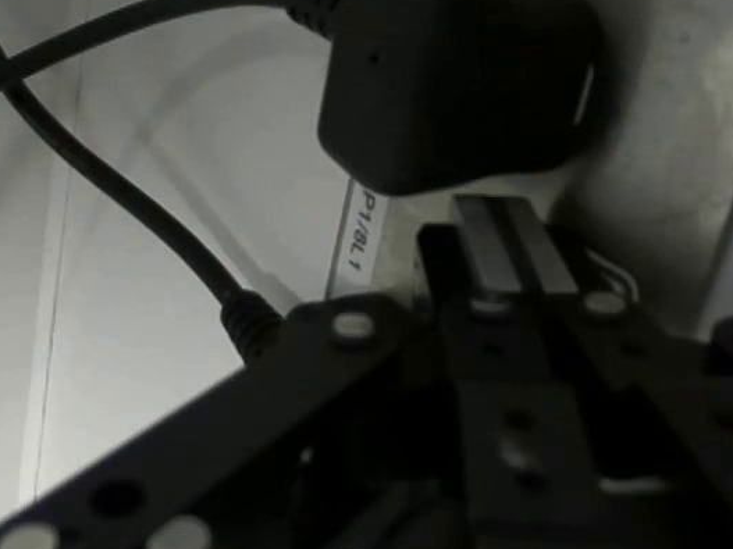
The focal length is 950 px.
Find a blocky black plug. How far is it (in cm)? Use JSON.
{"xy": [465, 29], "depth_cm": 15.1}
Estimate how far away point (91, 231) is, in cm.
34.1
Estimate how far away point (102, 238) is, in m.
0.335
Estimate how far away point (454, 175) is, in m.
0.161
